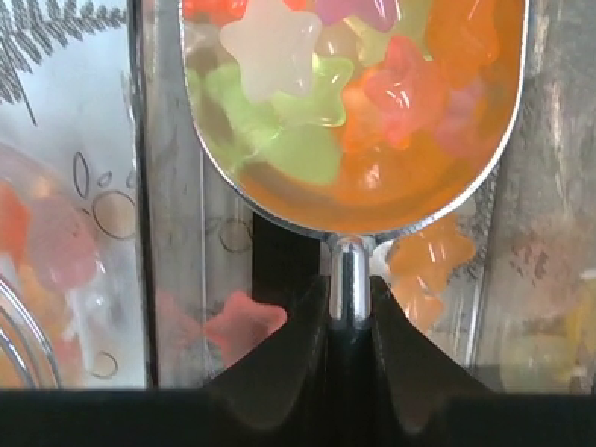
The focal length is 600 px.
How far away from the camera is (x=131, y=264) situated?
156mm

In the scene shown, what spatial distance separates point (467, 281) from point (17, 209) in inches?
4.57

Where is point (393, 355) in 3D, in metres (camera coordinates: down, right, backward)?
(0.021, 0.015, -0.093)

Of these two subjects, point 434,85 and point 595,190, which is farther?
point 595,190

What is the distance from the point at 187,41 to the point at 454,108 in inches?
1.92

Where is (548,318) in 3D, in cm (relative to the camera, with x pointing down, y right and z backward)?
(2.7, 7.1, -16.4)

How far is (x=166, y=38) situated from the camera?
0.451ft

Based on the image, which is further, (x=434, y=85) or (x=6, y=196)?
(x=6, y=196)

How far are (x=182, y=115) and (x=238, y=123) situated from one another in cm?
4.1

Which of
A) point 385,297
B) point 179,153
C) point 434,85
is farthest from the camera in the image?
point 179,153

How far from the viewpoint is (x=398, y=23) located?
0.340 ft

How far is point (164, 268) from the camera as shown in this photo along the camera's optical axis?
6.16 inches

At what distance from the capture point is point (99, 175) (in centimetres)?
14.8

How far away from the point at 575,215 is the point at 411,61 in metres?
0.080

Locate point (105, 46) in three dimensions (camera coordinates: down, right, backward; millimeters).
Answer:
(-40, -43, -138)

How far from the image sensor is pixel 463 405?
3.3 centimetres

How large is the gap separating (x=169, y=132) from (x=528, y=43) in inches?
3.46

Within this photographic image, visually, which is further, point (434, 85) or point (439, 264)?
point (439, 264)

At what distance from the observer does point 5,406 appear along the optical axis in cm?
3.6

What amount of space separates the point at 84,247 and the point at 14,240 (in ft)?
0.053

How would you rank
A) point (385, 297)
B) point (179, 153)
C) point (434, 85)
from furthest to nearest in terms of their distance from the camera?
1. point (179, 153)
2. point (385, 297)
3. point (434, 85)

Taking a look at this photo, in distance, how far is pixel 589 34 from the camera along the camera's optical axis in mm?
140

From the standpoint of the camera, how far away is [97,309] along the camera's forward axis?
0.159m
